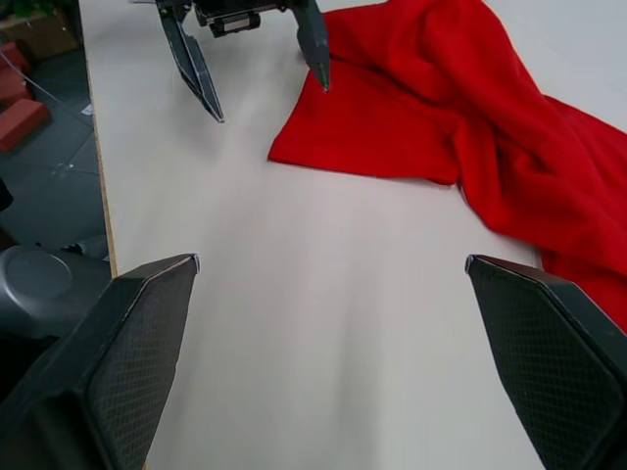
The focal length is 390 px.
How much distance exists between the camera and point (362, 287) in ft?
0.68

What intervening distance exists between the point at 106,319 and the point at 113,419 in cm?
1.5

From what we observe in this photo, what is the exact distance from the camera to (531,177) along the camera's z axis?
229 millimetres

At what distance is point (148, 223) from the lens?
242 millimetres

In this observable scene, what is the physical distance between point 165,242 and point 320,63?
15.0 cm

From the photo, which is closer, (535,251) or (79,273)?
(535,251)

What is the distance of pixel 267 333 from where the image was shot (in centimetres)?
19.5

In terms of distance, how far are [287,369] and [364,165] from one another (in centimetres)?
14.1

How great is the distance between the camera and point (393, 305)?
0.655 ft

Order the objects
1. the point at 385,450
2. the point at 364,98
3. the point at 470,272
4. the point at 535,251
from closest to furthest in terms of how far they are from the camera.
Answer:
1. the point at 470,272
2. the point at 385,450
3. the point at 535,251
4. the point at 364,98

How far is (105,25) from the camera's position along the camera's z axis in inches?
15.13

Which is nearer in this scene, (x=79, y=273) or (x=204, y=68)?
(x=204, y=68)

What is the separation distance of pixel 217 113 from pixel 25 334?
28.2cm

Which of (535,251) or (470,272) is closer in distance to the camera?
(470,272)

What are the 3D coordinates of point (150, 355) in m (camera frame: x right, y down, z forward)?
(-0.030, 0.023, 0.071)

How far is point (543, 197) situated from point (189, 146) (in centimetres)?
23.6

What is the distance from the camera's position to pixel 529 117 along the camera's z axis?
0.792 ft

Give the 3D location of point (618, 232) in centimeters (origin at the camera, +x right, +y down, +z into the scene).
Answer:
(16.1, 0.0, 19.9)

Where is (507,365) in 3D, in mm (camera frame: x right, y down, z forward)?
(42, 29, 82)

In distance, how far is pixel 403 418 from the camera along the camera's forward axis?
0.17 m

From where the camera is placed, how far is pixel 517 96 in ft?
0.82

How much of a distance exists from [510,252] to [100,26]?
1.409 feet

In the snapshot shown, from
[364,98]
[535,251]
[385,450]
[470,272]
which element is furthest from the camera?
[364,98]
